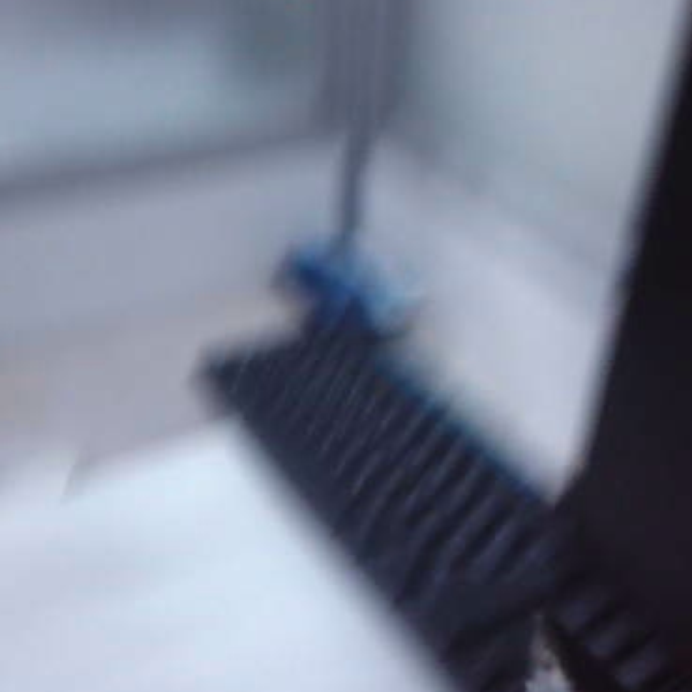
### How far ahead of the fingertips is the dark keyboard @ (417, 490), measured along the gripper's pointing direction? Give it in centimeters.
31.8 cm

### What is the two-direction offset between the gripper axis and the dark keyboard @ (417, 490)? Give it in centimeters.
right: 7.6 cm, then down: 28.7 cm

